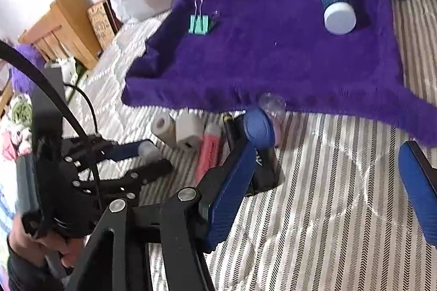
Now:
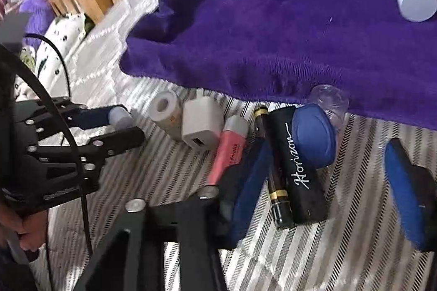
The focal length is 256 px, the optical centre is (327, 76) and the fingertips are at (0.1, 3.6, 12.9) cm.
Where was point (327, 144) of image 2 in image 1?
[266, 133]
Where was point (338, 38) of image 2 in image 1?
[285, 57]
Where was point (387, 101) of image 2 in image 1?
[311, 99]
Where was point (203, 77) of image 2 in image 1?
[188, 101]
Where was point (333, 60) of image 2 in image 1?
[279, 74]
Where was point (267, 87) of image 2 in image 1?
[232, 101]
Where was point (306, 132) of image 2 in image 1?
[253, 127]
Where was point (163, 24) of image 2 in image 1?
[152, 64]
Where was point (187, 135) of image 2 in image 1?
[179, 141]
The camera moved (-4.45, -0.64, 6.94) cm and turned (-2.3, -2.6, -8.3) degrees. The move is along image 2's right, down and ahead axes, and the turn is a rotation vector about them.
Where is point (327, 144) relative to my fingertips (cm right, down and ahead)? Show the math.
Match in image 1: (266, 133)
Lens distortion: small
Corrected for the turn = (266, 133) rotated by (2.3, 2.6, 8.3) degrees = (272, 113)
Shift in x = 272 - 327 = -55 px
Pixels from centre = 272 - 327 = -55 px
Depth = (focal length * move right - pixels from centre * move ahead) / shift = (256 * (-4.45) - (-55) * 6.94) / (-55) = (-1139.2 - (-381.7)) / (-55) = -757.5 / (-55) = 13.8 cm
Right of the camera = (x - centre x) * depth / focal length = (327 - 327) * 13.8 / 256 = 0.0 cm
Down from the camera = (y - centre y) * depth / focal length = (144 - 76) * 13.8 / 256 = 3.7 cm
Offset = (right, down, depth) - fingertips = (0.0, 3.7, 13.8) - (0.1, 3.6, 12.9) = (-0.1, 0.1, 0.9) cm
Between the fingers? maybe
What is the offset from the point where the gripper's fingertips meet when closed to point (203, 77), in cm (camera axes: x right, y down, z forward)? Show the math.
Match in image 1: (188, 101)
Lens distortion: too large to triangulate
Depth ~ 18.7 cm
Right of the camera ~ -9.9 cm
Down from the camera ~ 0.1 cm
Offset = (right, down, depth) - fingertips = (-9.9, 0.1, 18.7) - (0.1, 3.6, 12.9) = (-10.0, -3.5, 5.8) cm
Between the fingers? no
